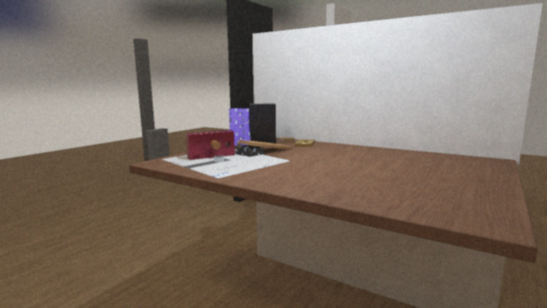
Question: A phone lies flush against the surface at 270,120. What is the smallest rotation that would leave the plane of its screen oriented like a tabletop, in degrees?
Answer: 90

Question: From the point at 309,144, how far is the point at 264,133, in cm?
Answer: 20.0

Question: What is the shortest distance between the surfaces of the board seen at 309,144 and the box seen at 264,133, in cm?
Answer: 8.3

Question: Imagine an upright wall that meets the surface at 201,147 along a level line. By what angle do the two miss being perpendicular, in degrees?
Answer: 90

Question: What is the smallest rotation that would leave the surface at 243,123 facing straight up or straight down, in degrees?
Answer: 68

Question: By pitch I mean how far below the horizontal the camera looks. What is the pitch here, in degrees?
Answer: 12

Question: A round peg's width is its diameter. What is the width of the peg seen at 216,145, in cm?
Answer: 2.9

